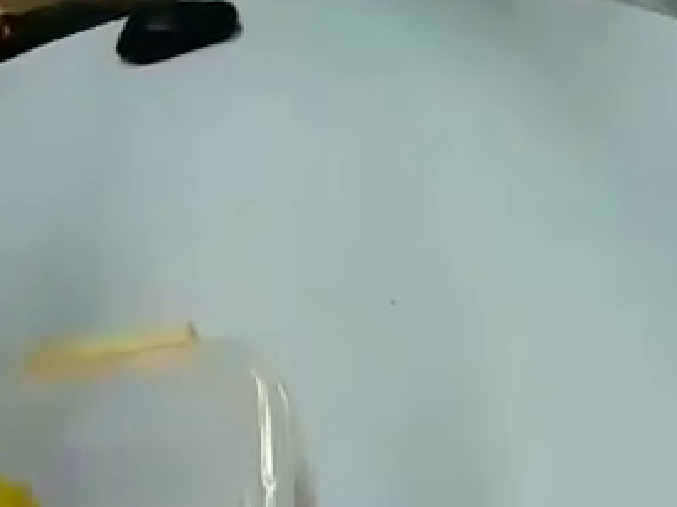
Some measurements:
The camera is separated from the surface at (392, 139) by 30.5 centimetres.
The camera is separated from the surface at (23, 207) by 29.1 centimetres.
The camera is separated from the surface at (348, 301) by 23.5 centimetres.
The camera is separated from the surface at (50, 299) by 24.3 centimetres.
The camera is separated from the surface at (328, 203) by 27.3 centimetres.
The camera is separated from the surface at (611, 350) by 22.0 centimetres.
